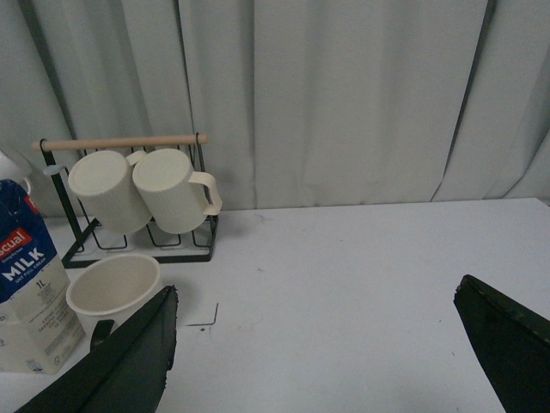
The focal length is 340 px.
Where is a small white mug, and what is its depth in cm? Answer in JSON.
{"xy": [100, 178], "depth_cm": 42.5}
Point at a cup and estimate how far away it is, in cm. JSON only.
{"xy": [113, 287], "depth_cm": 40.7}
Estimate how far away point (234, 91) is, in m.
0.500
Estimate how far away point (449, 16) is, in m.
0.453
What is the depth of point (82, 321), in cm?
33.3
